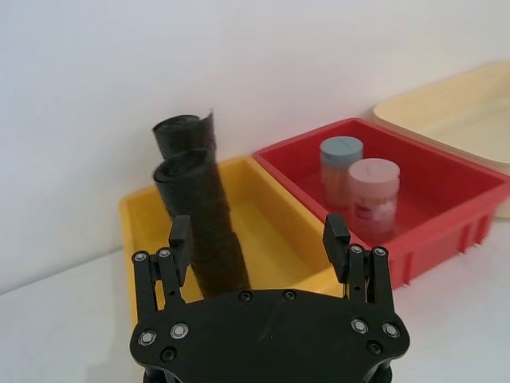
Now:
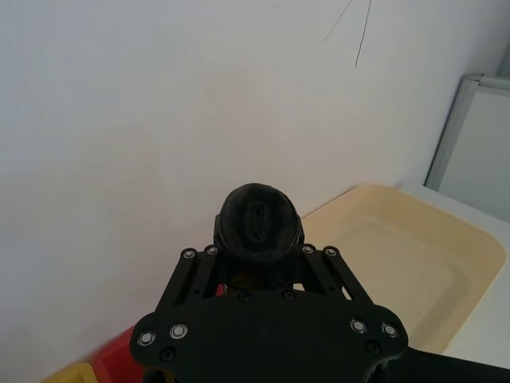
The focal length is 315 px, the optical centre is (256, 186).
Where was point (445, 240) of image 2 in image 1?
out of view
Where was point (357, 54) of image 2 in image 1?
out of view
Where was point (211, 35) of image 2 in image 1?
out of view
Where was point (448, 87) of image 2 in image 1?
out of view
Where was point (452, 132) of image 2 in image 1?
out of view
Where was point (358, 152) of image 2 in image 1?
[470, 28]
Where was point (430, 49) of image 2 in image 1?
out of view
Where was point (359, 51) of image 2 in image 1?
out of view
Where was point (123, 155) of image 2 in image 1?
out of view
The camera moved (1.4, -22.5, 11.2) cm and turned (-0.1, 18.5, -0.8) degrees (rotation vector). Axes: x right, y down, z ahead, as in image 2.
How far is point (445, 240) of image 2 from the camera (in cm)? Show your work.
In image 1: out of view, so can't triangulate
Depth ≈ 53.7 cm
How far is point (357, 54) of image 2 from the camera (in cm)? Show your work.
In image 1: out of view, so can't triangulate
Depth ≈ 41.5 cm
